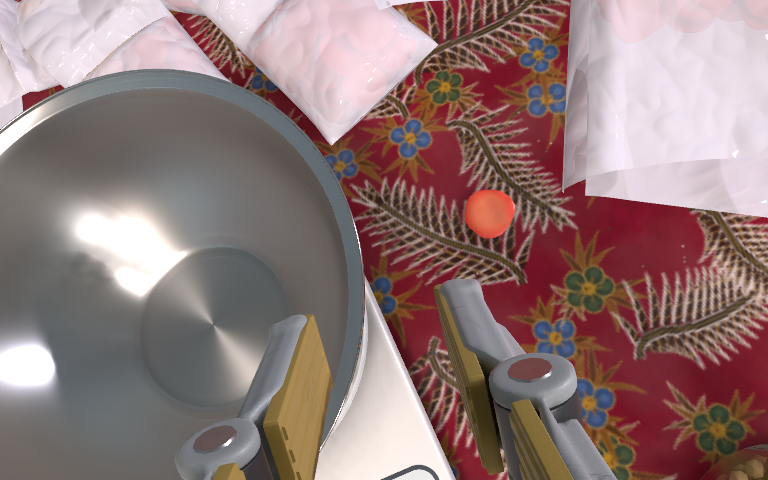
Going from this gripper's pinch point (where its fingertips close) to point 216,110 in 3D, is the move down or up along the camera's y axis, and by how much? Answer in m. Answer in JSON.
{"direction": "up", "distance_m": 0.090}

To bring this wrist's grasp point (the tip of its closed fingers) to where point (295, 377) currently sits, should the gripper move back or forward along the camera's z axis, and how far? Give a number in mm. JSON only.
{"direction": "back", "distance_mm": 19}

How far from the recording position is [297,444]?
13.7 centimetres

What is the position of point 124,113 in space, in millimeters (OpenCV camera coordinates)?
(-118, -57, 282)

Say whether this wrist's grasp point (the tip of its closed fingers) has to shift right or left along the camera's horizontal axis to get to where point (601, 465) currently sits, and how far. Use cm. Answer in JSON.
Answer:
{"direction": "right", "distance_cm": 3.6}

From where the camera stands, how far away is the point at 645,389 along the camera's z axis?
1.045 feet

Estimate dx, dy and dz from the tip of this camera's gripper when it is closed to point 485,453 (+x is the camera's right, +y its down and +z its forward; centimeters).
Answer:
(2.2, 1.2, -3.7)

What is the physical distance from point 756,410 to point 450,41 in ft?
0.861

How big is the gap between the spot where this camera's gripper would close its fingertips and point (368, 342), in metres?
0.158

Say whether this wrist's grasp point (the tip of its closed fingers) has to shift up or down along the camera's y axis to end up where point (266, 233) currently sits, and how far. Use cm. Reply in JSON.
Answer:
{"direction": "up", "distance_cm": 3.7}

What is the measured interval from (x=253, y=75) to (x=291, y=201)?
0.141m

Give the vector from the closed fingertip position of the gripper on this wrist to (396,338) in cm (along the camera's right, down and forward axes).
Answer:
(0.7, 2.1, 17.8)

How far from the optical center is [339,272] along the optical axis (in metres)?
0.281

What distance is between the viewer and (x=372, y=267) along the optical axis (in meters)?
0.359

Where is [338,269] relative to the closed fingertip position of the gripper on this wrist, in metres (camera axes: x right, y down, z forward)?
(-0.020, -0.020, 0.113)

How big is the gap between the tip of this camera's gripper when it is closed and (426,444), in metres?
0.157

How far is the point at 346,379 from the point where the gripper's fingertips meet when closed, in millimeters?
56

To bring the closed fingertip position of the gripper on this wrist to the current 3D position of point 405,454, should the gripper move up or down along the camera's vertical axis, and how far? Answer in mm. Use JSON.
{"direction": "down", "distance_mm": 73}

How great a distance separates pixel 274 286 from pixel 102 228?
0.307 feet

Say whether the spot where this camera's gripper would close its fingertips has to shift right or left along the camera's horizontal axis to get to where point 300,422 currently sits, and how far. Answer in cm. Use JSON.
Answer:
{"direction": "left", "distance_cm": 1.9}
